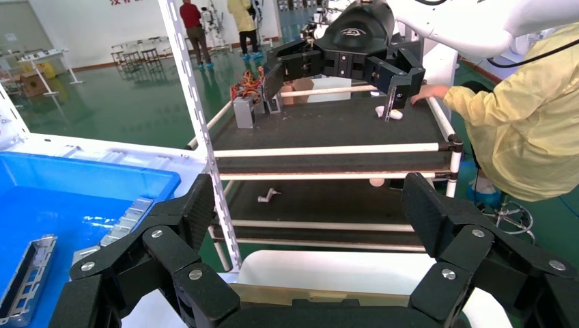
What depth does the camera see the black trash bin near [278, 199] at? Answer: I can't find the black trash bin in this picture.
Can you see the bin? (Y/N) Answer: Y
